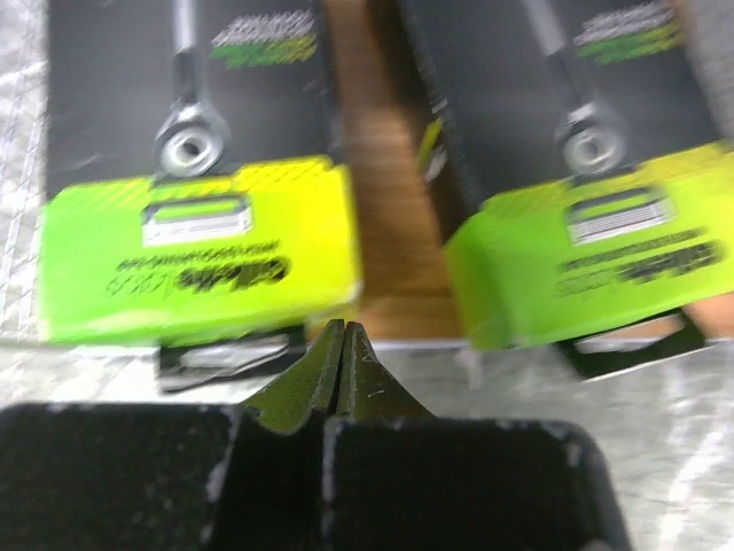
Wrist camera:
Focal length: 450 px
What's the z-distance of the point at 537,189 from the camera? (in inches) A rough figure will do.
6
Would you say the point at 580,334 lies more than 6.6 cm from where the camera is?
Yep.
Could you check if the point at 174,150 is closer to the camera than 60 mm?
Nope.
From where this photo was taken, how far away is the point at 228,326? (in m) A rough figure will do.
0.14
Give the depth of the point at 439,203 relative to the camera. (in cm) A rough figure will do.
18
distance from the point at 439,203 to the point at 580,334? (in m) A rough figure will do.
0.07
